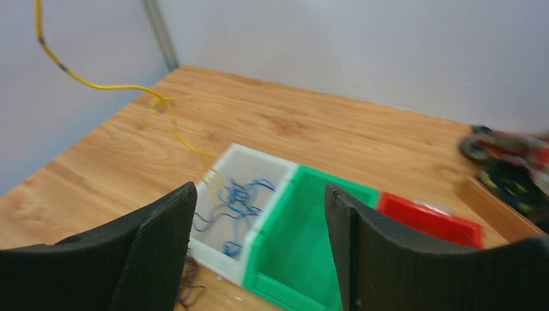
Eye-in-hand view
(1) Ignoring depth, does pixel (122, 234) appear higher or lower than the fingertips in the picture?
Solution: Lower
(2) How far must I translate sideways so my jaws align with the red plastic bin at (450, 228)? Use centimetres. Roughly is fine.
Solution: Right: 23 cm
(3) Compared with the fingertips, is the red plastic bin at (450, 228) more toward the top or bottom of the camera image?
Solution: Bottom
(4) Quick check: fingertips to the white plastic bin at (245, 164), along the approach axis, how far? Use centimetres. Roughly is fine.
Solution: About 21 cm
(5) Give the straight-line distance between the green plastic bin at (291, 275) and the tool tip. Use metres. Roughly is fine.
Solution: About 0.28 m
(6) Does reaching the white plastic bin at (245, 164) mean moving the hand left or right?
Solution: Left
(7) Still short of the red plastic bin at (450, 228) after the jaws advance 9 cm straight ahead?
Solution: No
